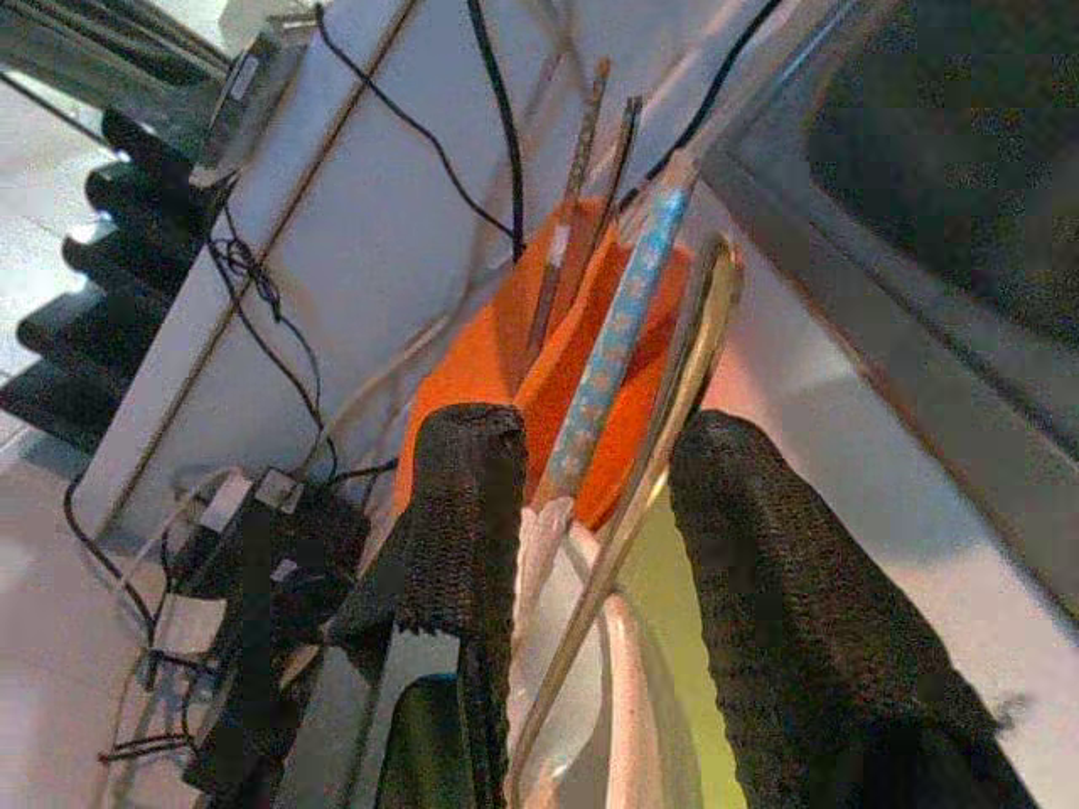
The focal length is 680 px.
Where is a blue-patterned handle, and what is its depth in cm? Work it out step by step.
Location: (604, 371)
Edges: (555, 496), (677, 187)
Apparent size = sqrt((677 - 555)^2 + (496 - 187)^2) = 332 px
True size: about 6.8 cm
Distance = focal length * true size / apparent size = 680 * 6.8 / 332 = 13.9 cm
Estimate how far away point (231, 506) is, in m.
0.542
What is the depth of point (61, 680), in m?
0.553
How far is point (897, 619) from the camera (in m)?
0.062
